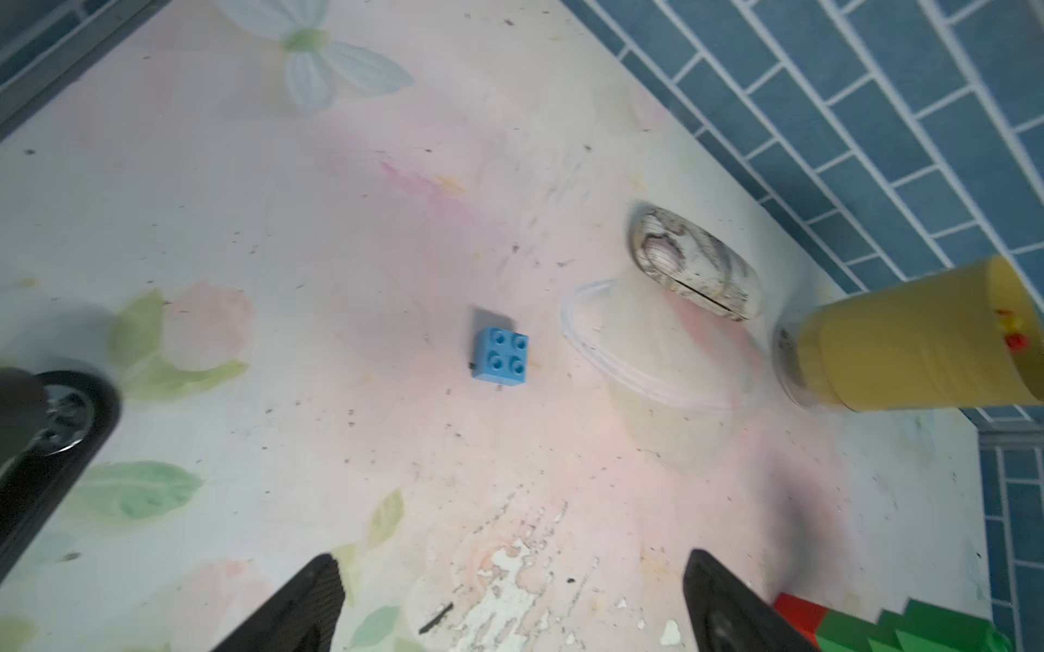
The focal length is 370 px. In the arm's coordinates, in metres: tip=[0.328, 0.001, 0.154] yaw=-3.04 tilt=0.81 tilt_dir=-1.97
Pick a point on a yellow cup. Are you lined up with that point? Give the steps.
Yellow cup: pixel (904, 347)
Spot straight below the gripper: (403, 489)
Offset right in the image ≈ 0.391 m
Offset up in the image ≈ 0.097 m
Image right, in the arm's axes = (cos(yaw), sin(yaw)) = (cos(-3.04), sin(-3.04)) = (-0.995, -0.101)
Image up, in the arm's axes = (-sin(yaw), cos(yaw)) = (0.101, -0.995)
Move = offset right × image right + offset up × image up = 0.391 × (-0.995, -0.101) + 0.097 × (0.101, -0.995) = (-0.379, -0.136) m
Goal = tip + move = (0.328, 0.001) + (-0.379, -0.136) = (-0.051, -0.135) m
Length of the move = √((-0.379)² + (-0.136)²) = 0.403 m
Lined up (within 0.02 m)? 0.403 ≥ 0.02, so no
